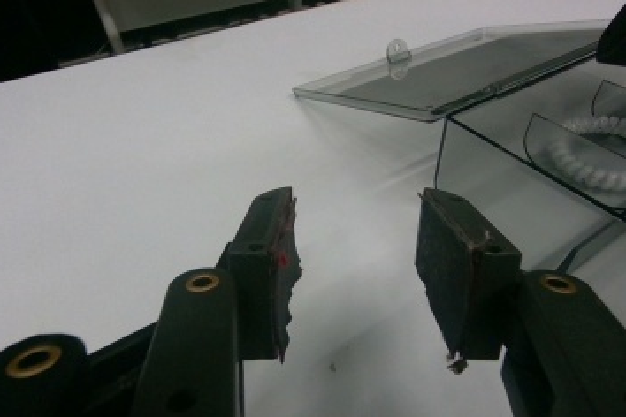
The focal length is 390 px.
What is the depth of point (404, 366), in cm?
12.4
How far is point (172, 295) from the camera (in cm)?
6.7
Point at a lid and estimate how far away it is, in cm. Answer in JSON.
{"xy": [430, 80], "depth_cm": 25.6}
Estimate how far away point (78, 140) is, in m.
0.223
